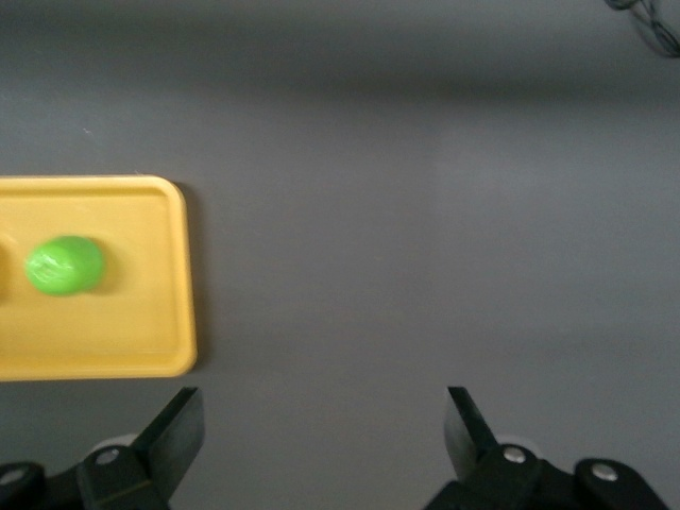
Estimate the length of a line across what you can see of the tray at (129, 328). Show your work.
Actual span ≈ 26.7 cm
Opposite edges: (95, 176), (98, 377)
Span in the image = √((98 − 95)² + (377 − 176)²) = 201 px
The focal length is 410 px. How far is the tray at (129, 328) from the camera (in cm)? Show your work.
Distance = focal length × actual span / span in the image = 410 × 26.7 / 201 = 54.5 cm
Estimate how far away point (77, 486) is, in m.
0.102
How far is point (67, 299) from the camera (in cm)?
55.8
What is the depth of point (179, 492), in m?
0.610
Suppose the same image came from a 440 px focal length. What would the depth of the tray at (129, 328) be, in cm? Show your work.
Distance = focal length × actual span / span in the image = 440 × 26.7 / 201 = 58.4 cm
